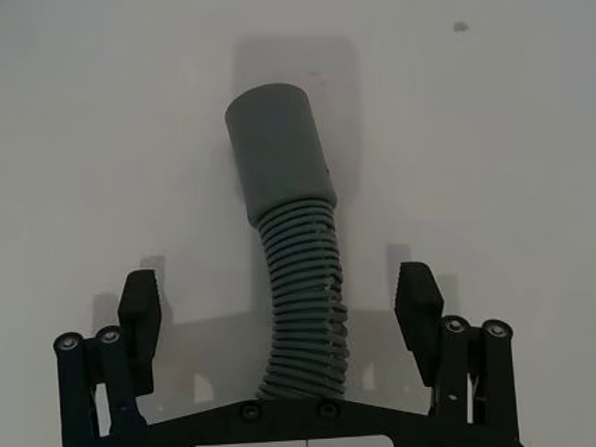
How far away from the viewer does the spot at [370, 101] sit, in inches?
7.6 in from the camera.
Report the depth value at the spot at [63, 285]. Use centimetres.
It's roughly 17.6 cm from the lens.
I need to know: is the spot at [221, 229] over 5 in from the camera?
yes
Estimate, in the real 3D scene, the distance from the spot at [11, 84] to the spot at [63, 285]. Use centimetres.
Close to 7.6 cm.
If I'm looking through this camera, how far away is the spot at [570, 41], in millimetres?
204 mm.
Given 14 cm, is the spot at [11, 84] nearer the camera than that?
no
